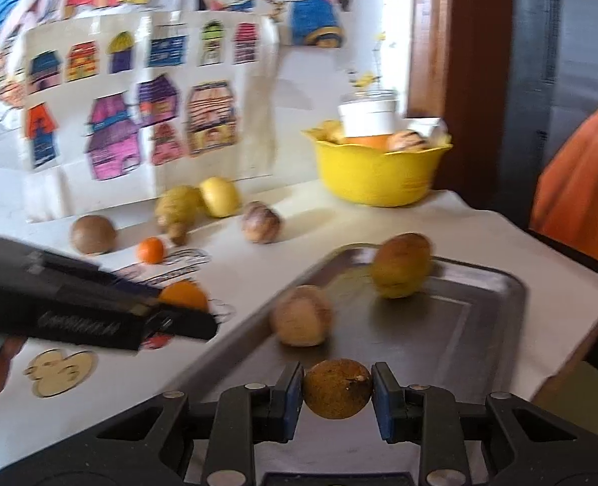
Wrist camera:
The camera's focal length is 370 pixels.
pixel (353,241) camera distance (centimetres) ... 43.3
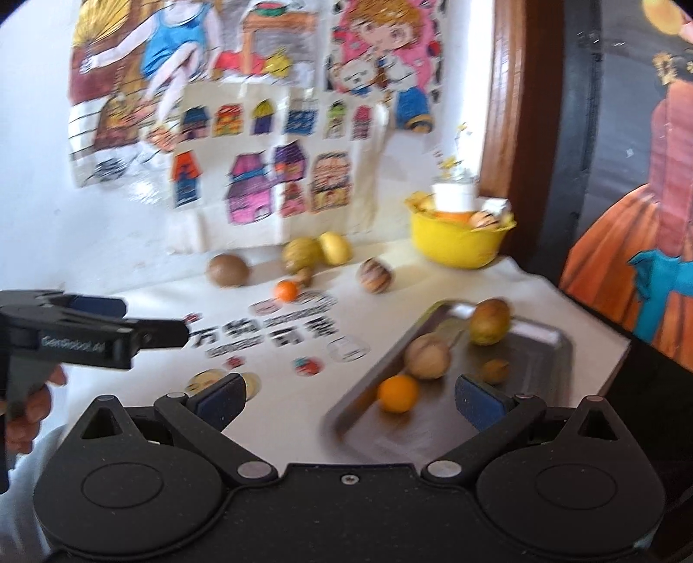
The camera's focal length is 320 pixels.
pixel (161,157) camera distance (centimetres) ... 36.3
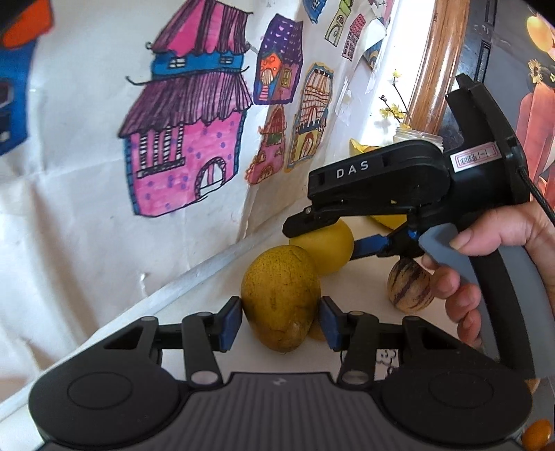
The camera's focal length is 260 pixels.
pixel (281,294) camera distance (centimetres) ... 13.1
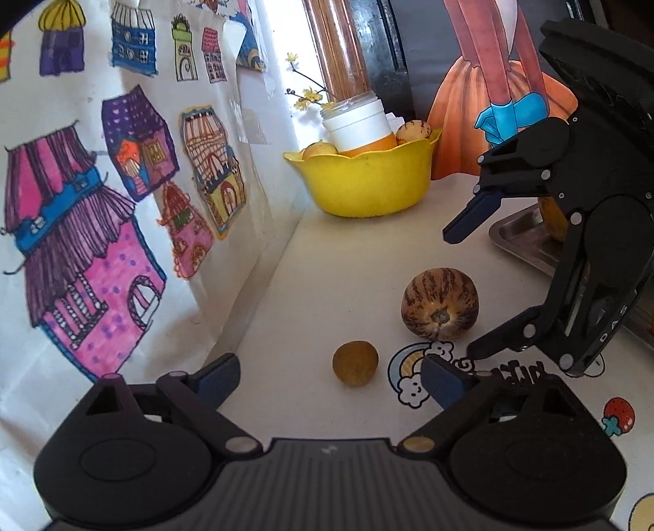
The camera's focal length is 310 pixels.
pixel (381,491) camera distance (centimetres) ... 4.6
